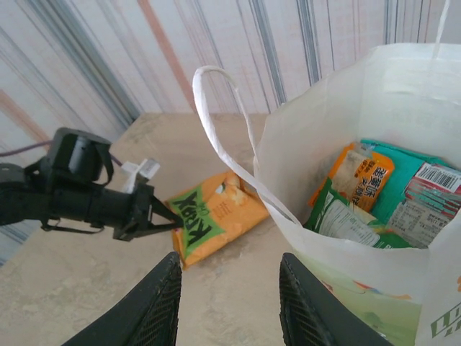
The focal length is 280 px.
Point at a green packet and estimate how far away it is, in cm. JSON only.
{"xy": [335, 218], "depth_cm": 30.0}
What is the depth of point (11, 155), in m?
0.71
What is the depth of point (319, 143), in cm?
33.5
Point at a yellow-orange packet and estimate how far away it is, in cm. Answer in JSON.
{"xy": [218, 209], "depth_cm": 49.8}
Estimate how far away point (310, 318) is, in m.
0.07
